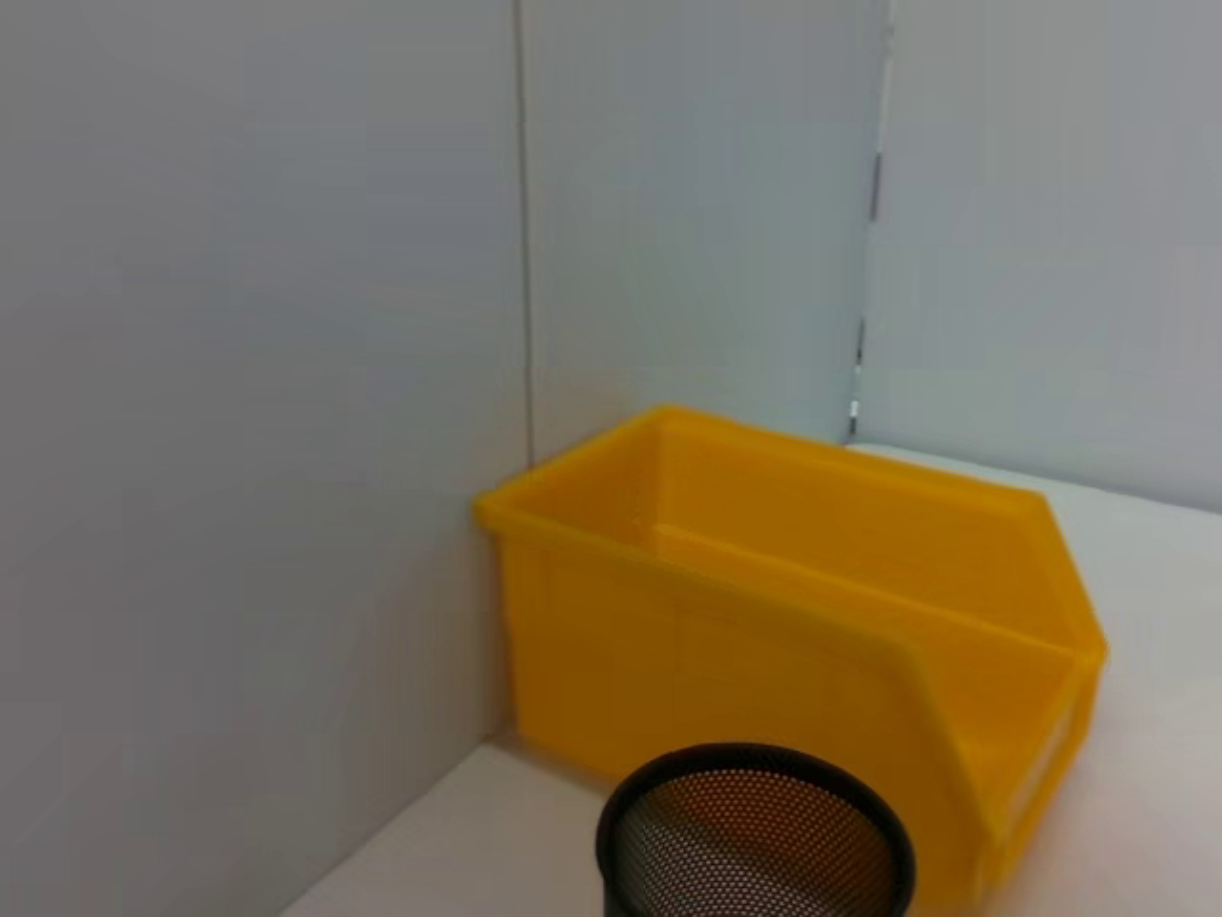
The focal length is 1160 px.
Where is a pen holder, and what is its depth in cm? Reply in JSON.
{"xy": [755, 841], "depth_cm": 35.3}
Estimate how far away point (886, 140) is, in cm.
77.5
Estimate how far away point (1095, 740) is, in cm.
52.2
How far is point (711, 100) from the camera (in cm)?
57.0
